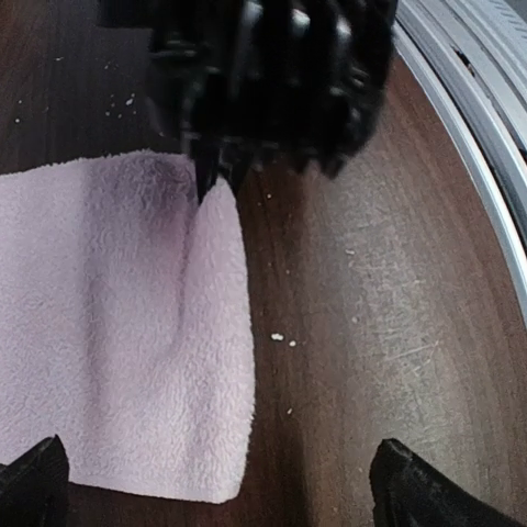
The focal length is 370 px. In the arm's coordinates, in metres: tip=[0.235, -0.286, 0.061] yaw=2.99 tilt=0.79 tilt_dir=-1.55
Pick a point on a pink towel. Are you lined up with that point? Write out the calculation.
Pink towel: pixel (66, 301)
Going straight down, the gripper lands at: (241, 445)
Gap right in the picture ≈ -0.083 m
Gap up in the picture ≈ 0.063 m
Picture right, in the arm's axes = (cos(yaw), sin(yaw)) = (cos(2.99), sin(2.99)) = (-0.989, 0.151)
Picture up, in the arm's axes = (-sin(yaw), cos(yaw)) = (-0.151, -0.989)
Move = gap right · picture right + gap up · picture up = -0.083 · (-0.989, 0.151) + 0.063 · (-0.151, -0.989) = (0.073, -0.075) m
Target = tip + move = (0.235, -0.286) + (0.073, -0.075) = (0.308, -0.361) m
Distance to move = √(0.073² + (-0.075)²) = 0.105 m
Lined up (within 0.02 m)? 0.105 ≥ 0.02, so no
